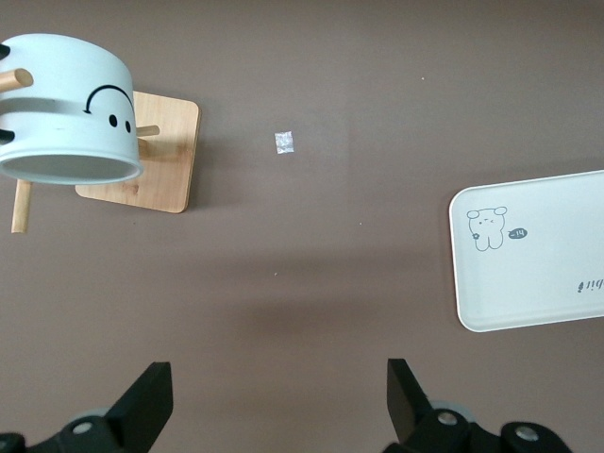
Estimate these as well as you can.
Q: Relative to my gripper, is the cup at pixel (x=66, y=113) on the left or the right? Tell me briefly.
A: I'd say left.
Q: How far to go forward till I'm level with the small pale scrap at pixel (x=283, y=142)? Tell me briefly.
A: 0.378m forward.
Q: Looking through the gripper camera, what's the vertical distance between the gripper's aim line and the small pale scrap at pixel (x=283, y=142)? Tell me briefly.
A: Move 0.157m up.
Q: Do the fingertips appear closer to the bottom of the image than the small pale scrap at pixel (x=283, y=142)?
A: Yes.
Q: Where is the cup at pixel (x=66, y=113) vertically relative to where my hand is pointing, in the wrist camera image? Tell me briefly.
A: The cup at pixel (x=66, y=113) is 0.133m up.
